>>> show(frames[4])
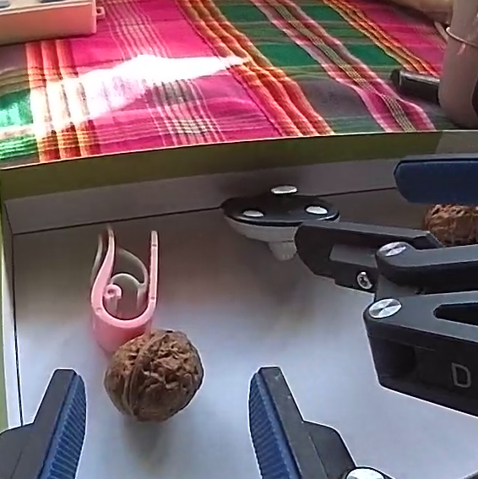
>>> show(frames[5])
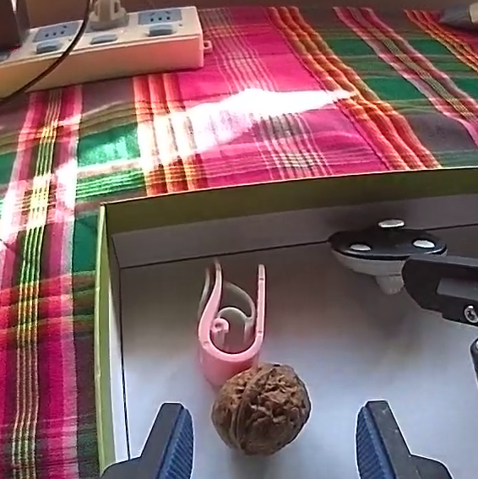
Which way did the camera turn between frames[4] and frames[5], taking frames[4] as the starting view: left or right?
left

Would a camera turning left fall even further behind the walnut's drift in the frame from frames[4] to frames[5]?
yes

